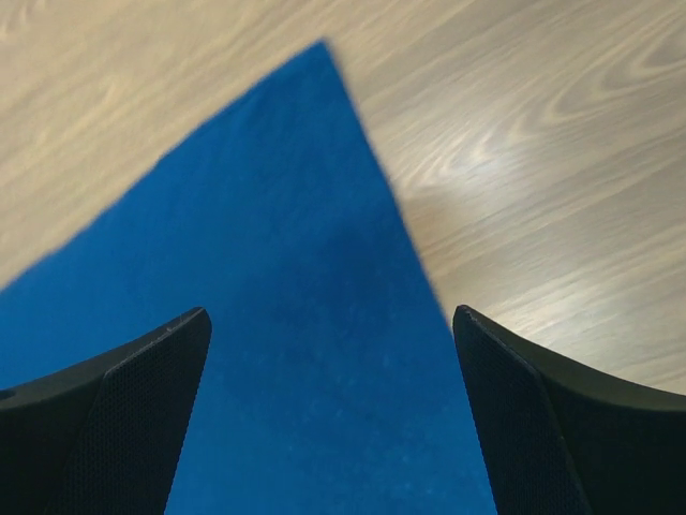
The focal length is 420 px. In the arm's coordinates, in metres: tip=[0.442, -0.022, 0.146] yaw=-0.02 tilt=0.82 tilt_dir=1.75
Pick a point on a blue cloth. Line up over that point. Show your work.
Blue cloth: pixel (332, 408)
Going straight down, the gripper lands at: (375, 275)
Error right in the picture ≈ -0.030 m
Error up in the picture ≈ -0.092 m
Picture right, in the arm's axes = (cos(yaw), sin(yaw)) = (cos(-0.02), sin(-0.02)) = (1.000, -0.020)
Picture up, in the arm's axes = (-sin(yaw), cos(yaw)) = (0.020, 1.000)
Move = error right × picture right + error up × picture up = -0.030 × (1.000, -0.020) + (-0.092) × (0.020, 1.000) = (-0.032, -0.091) m
Goal = tip + move = (0.442, -0.022) + (-0.032, -0.091) = (0.410, -0.113) m
Distance to move = √((-0.032)² + (-0.091)²) = 0.096 m
Already lined up (within 0.02 m)? 0.096 ≥ 0.02, so no
